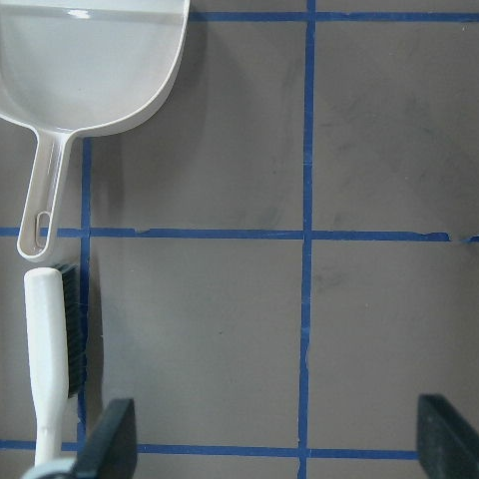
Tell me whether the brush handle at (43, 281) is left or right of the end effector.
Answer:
Left.
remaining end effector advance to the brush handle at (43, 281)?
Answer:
Roughly 0.295 meters.
